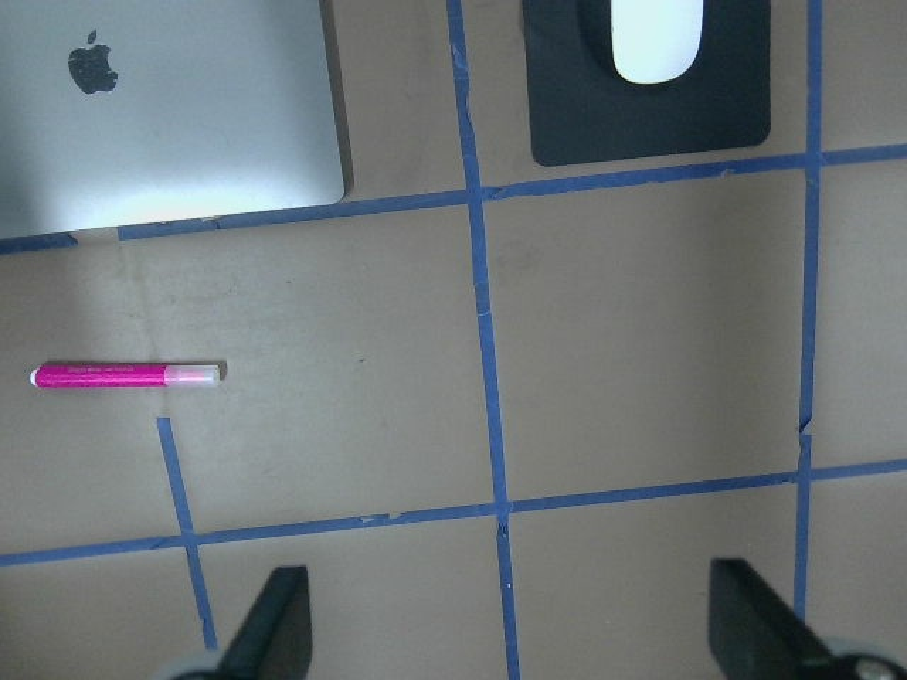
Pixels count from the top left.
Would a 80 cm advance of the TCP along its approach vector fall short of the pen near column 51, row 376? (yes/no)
No.
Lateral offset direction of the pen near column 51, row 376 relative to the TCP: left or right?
Left.
